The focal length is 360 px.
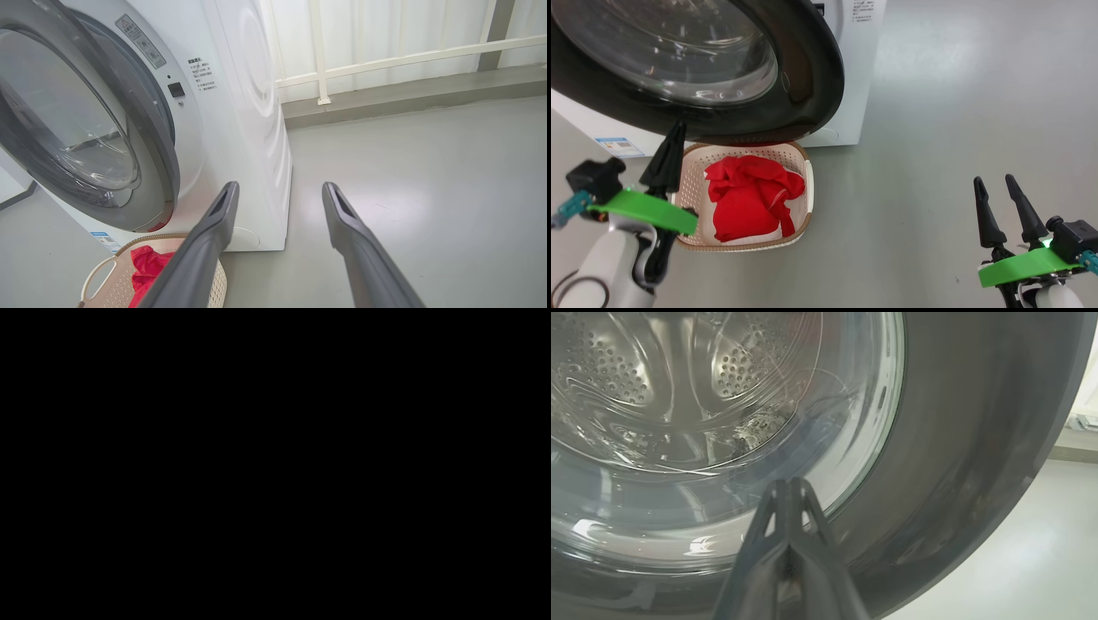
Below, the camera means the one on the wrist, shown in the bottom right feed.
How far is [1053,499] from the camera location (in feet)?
4.74

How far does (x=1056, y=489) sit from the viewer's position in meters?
1.52

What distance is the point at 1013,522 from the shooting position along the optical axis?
4.001 ft

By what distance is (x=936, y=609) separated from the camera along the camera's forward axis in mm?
830

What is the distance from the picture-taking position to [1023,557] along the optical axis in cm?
110.2

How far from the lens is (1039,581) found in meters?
1.03

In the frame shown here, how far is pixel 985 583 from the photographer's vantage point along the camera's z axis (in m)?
0.95
